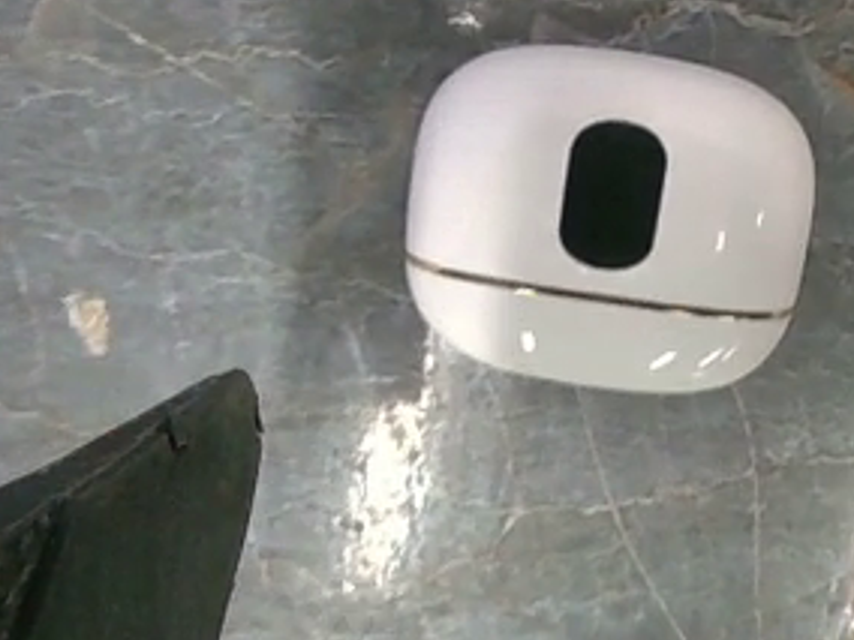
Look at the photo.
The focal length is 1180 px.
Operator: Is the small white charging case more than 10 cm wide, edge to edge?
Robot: no
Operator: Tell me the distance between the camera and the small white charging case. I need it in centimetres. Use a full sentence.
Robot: Measured from the camera, the small white charging case is 14.9 cm away.
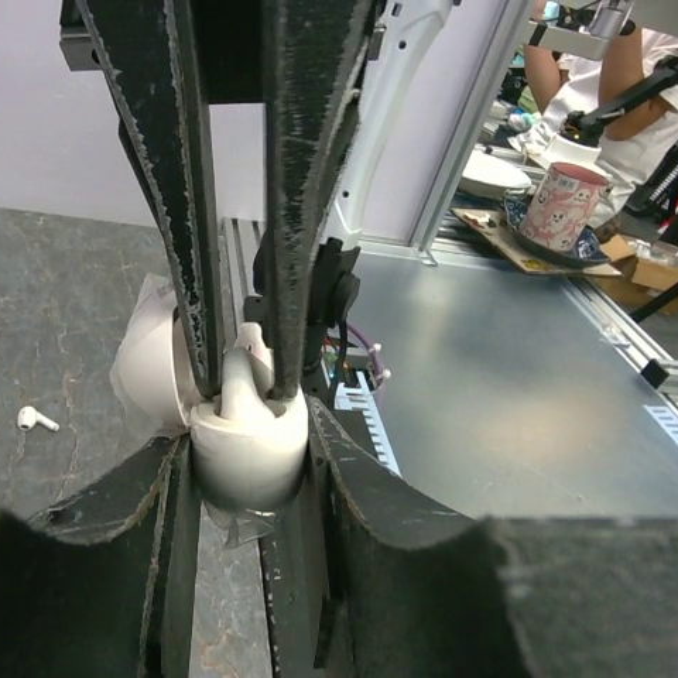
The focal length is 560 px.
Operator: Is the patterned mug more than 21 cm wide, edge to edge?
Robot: no
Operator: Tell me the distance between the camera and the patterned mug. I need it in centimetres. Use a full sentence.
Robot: Measured from the camera, the patterned mug is 83.1 cm away.
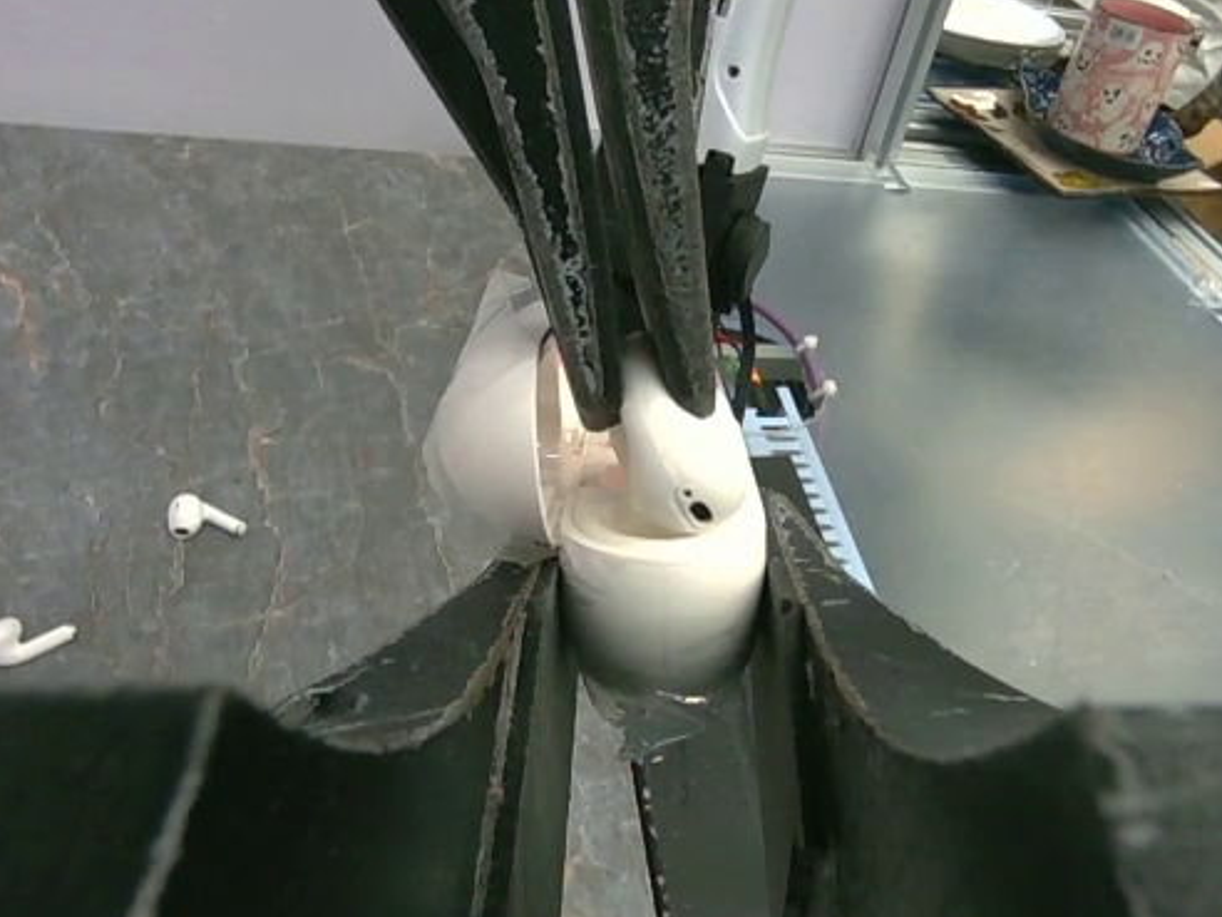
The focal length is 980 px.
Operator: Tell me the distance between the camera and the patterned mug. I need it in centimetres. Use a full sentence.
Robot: Measured from the camera, the patterned mug is 82.7 cm away.
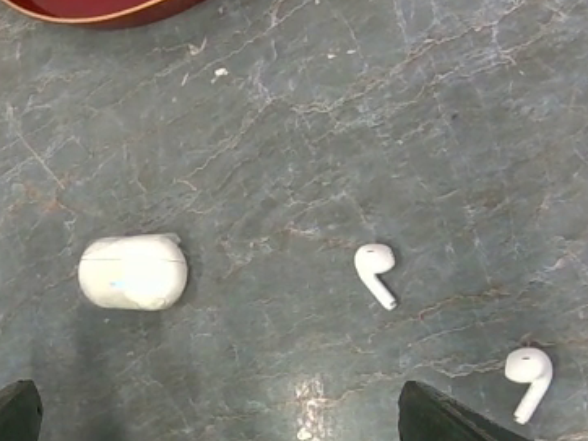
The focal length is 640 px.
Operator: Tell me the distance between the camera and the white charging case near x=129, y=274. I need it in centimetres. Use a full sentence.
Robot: Measured from the camera, the white charging case near x=129, y=274 is 34.2 cm away.
